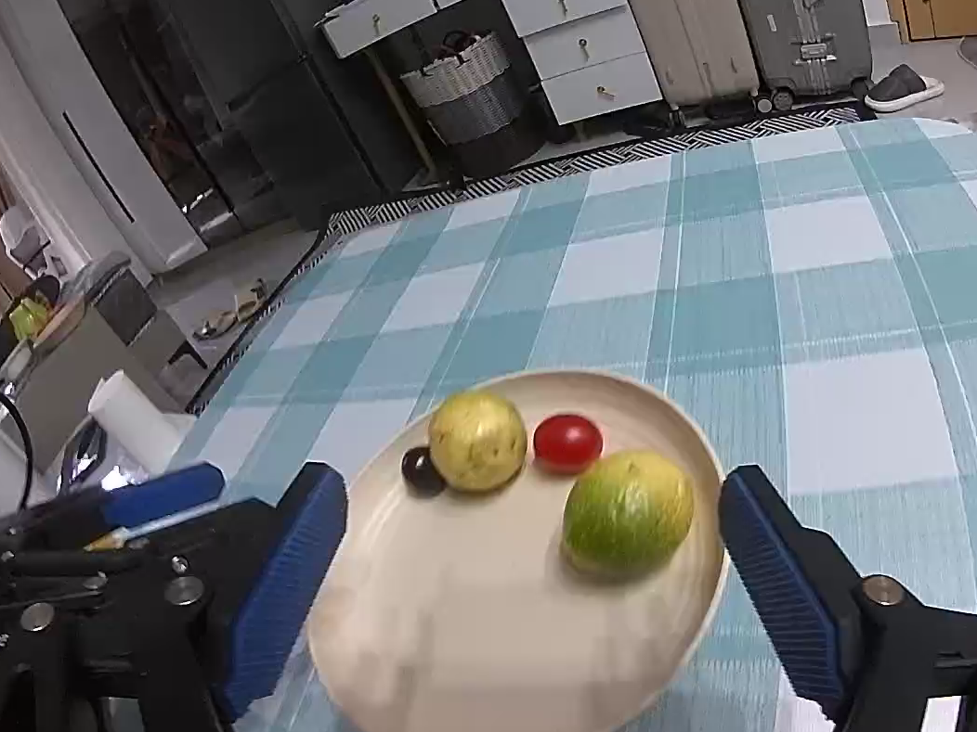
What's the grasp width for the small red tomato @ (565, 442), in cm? 3.2 centimeters.
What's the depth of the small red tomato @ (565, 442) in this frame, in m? 0.255 meters.
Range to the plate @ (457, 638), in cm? 22.1 centimeters.
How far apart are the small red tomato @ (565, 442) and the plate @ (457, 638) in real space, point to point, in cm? 10.2 centimeters.
